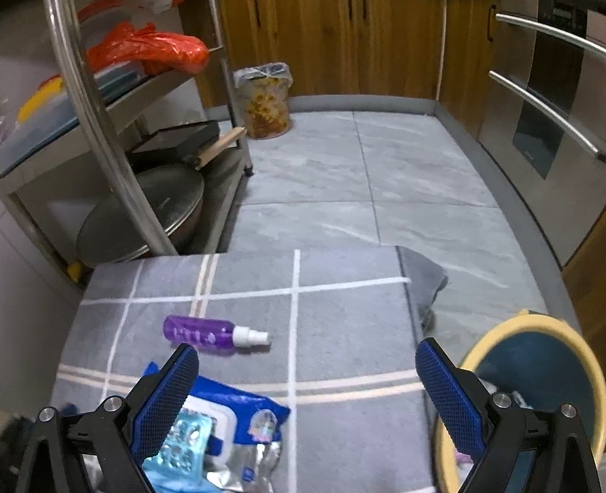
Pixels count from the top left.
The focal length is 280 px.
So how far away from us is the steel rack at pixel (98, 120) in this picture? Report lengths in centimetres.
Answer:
That's 23.2 centimetres.
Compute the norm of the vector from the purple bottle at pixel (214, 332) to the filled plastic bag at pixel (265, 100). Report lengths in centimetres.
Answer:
It's about 98.6 centimetres.
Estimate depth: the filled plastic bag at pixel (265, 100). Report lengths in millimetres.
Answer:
The camera is 989 millimetres from the filled plastic bag at pixel (265, 100).
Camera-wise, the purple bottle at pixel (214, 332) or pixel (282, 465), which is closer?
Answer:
Pixel (282, 465) is closer.
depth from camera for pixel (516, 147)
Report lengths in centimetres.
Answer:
I'd say 58.9 centimetres.
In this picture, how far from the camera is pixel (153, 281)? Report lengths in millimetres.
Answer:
About 361 millimetres.
